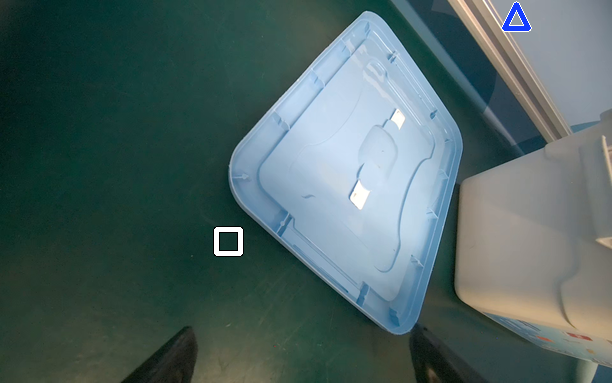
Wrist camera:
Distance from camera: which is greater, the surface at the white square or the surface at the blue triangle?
The surface at the blue triangle
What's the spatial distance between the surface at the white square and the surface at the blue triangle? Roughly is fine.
52 centimeters
